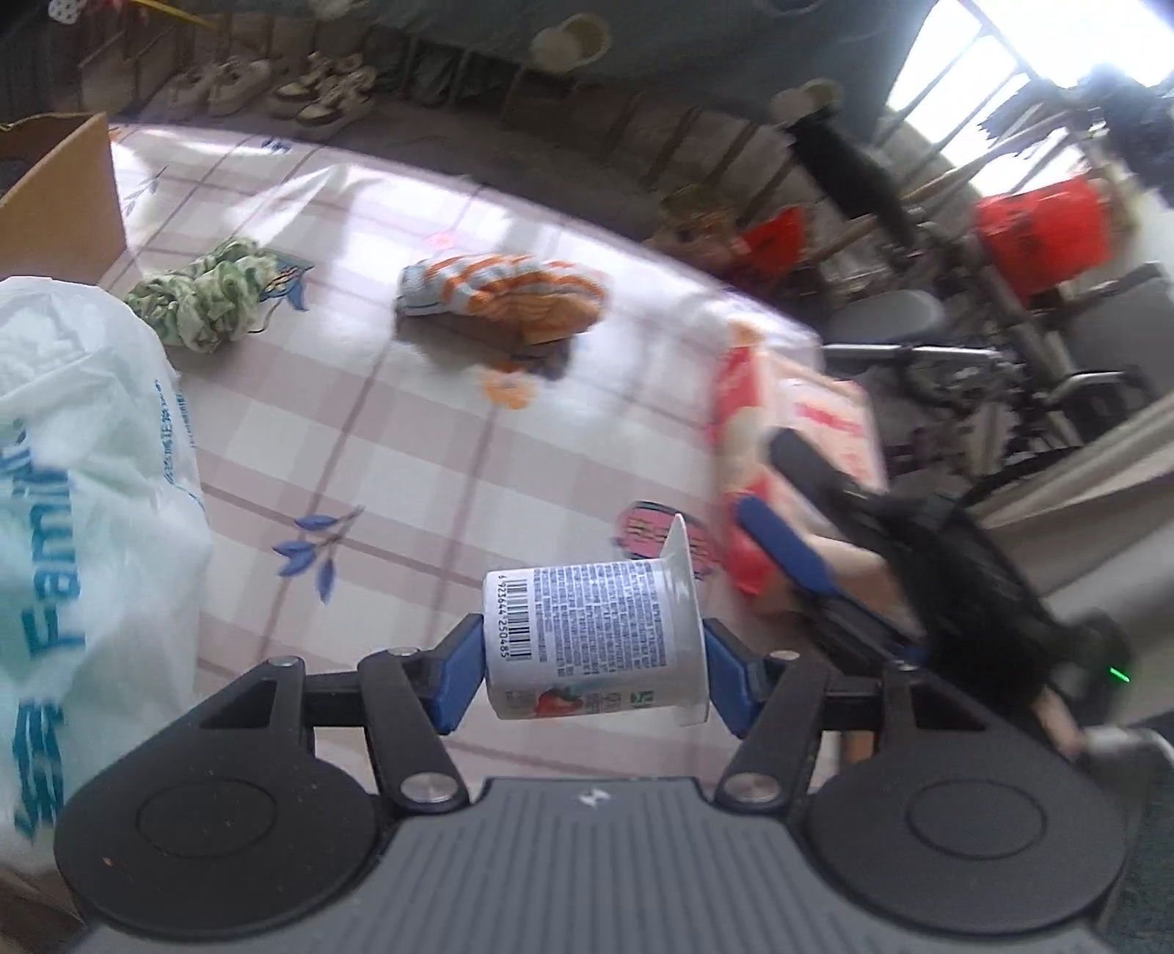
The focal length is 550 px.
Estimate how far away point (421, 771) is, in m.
0.064
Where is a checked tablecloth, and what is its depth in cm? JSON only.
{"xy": [367, 441], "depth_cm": 26.8}
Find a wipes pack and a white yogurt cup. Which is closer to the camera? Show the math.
Wipes pack: at (742, 412), depth ≈ 34.9 cm
White yogurt cup: at (602, 639), depth ≈ 12.6 cm
Depths: 12.6 < 34.9
Answer: white yogurt cup
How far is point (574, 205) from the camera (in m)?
1.128
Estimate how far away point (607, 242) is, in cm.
41.4
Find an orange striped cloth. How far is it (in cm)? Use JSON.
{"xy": [507, 294], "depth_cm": 30.3}
